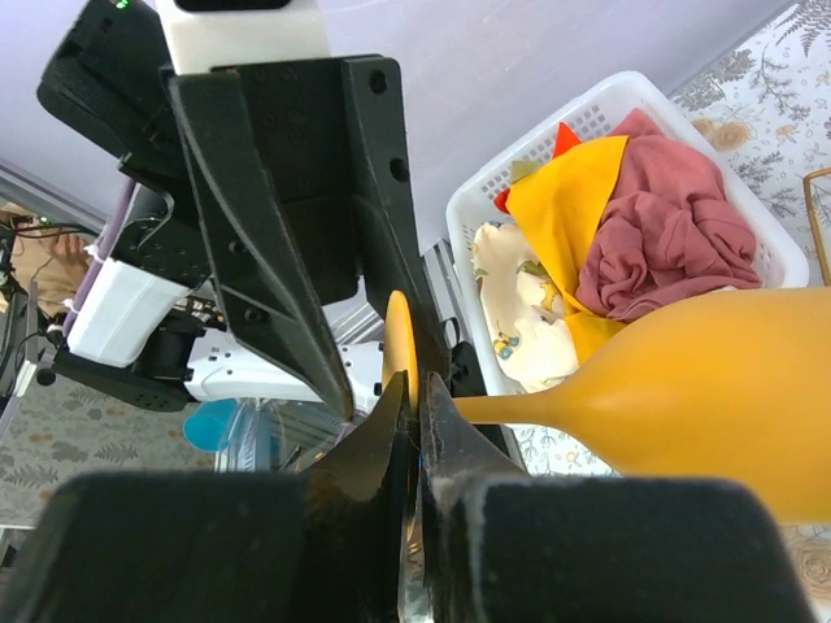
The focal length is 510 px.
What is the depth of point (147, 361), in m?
0.469
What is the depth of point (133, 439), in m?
2.132
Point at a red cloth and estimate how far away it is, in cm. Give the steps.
Location: (670, 243)
Edges: (605, 209), (756, 243)
Size in pixels = sqrt((756 - 605)^2 + (243 - 209)^2) = 155 px
True size ≈ 13.1 cm
Distance from the camera = focal length * true size / size in pixels = 510 * 13.1 / 155 = 43.1 cm
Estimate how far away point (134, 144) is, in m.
0.246
